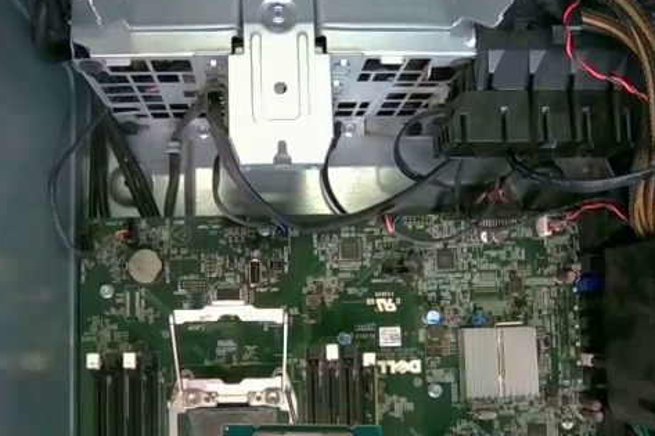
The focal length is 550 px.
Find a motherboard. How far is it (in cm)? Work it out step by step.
Location: (219, 324)
Opposite edges: (81, 390), (586, 390)
Apparent size = 586 − 81 = 505 px
Actual size ≈ 30.3 cm
Depth = focal length × actual size ÷ apparent size = 550 × 30.3 ÷ 505 = 33.0 cm
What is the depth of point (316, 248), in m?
0.333
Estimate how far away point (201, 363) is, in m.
0.326
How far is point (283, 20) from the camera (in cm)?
25.7
